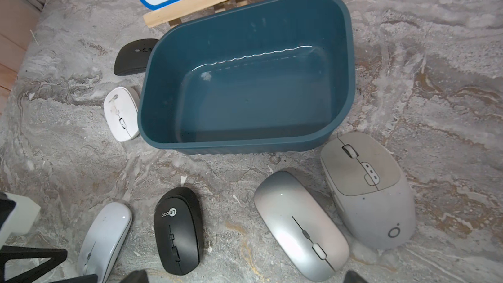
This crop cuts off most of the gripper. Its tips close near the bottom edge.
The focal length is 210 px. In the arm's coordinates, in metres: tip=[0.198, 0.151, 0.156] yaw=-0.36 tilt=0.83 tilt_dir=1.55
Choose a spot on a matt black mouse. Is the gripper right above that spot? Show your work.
Matt black mouse: at (178, 231)
Spot straight below the gripper: (289, 255)
Error right in the picture ≈ -0.128 m
Error up in the picture ≈ 0.020 m
Picture right, in the arm's axes = (cos(yaw), sin(yaw)) = (cos(-0.36), sin(-0.36)) = (0.936, -0.352)
Picture up, in the arm's axes = (-sin(yaw), cos(yaw)) = (0.352, 0.936)
Move = error right × picture right + error up × picture up = -0.128 × (0.936, -0.352) + 0.020 × (0.352, 0.936) = (-0.113, 0.064) m
New position = tip + move = (0.198, 0.151) + (-0.113, 0.064) = (0.085, 0.215) m
Distance to move = √((-0.113)² + 0.064²) = 0.130 m
Lined up (within 0.02 m)? 0.130 ≥ 0.02, so no
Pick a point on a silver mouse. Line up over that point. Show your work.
Silver mouse: at (300, 228)
Spot straight below the gripper: (289, 255)
Error right in the picture ≈ 0.013 m
Error up in the picture ≈ 0.024 m
Picture right, in the arm's axes = (cos(yaw), sin(yaw)) = (cos(-0.36), sin(-0.36)) = (0.936, -0.352)
Picture up, in the arm's axes = (-sin(yaw), cos(yaw)) = (0.352, 0.936)
Move = error right × picture right + error up × picture up = 0.013 × (0.936, -0.352) + 0.024 × (0.352, 0.936) = (0.021, 0.018) m
New position = tip + move = (0.198, 0.151) + (0.021, 0.018) = (0.219, 0.169) m
Distance to move = √(0.021² + 0.018²) = 0.028 m
Lined up before the move (within 0.02 m)? 0.028 ≥ 0.02, so no
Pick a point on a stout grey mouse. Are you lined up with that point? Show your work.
Stout grey mouse: at (369, 189)
Spot straight below the gripper: (289, 255)
Error right in the picture ≈ 0.077 m
Error up in the picture ≈ 0.056 m
Picture right, in the arm's axes = (cos(yaw), sin(yaw)) = (cos(-0.36), sin(-0.36)) = (0.936, -0.352)
Picture up, in the arm's axes = (-sin(yaw), cos(yaw)) = (0.352, 0.936)
Move = error right × picture right + error up × picture up = 0.077 × (0.936, -0.352) + 0.056 × (0.352, 0.936) = (0.092, 0.025) m
New position = tip + move = (0.198, 0.151) + (0.092, 0.025) = (0.290, 0.176) m
Distance to move = √(0.092² + 0.025²) = 0.095 m
Lined up (within 0.02 m)? 0.095 ≥ 0.02, so no
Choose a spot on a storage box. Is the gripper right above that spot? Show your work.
Storage box: at (235, 147)
Spot straight below the gripper: (289, 255)
Error right in the picture ≈ -0.048 m
Error up in the picture ≈ 0.102 m
Picture right, in the arm's axes = (cos(yaw), sin(yaw)) = (cos(-0.36), sin(-0.36)) = (0.936, -0.352)
Picture up, in the arm's axes = (-sin(yaw), cos(yaw)) = (0.352, 0.936)
Move = error right × picture right + error up × picture up = -0.048 × (0.936, -0.352) + 0.102 × (0.352, 0.936) = (-0.009, 0.112) m
New position = tip + move = (0.198, 0.151) + (-0.009, 0.112) = (0.189, 0.263) m
Distance to move = √((-0.009)² + 0.112²) = 0.112 m
Lined up (within 0.02 m)? 0.112 ≥ 0.02, so no
